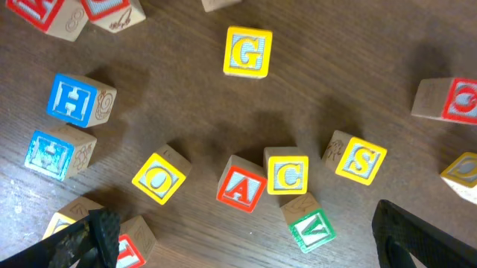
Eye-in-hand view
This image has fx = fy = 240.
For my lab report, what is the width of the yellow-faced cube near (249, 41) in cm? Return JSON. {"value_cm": 3.0}
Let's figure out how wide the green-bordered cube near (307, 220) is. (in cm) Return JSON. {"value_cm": 2.9}
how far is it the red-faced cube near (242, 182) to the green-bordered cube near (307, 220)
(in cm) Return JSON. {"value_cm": 5.9}
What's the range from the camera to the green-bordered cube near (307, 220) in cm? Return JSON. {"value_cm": 18.7}
